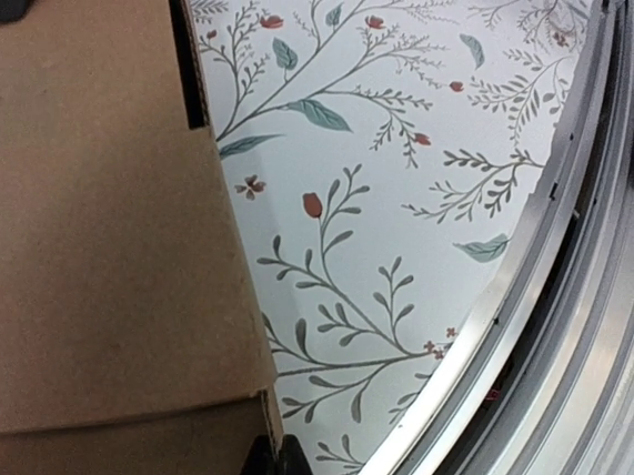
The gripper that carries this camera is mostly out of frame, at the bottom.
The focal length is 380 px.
With a tolerance of 1 inch, is the gripper pointed at the box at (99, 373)?
=> nope
What depth would a depth sensor at the camera report for the box?
=> 3.7 inches
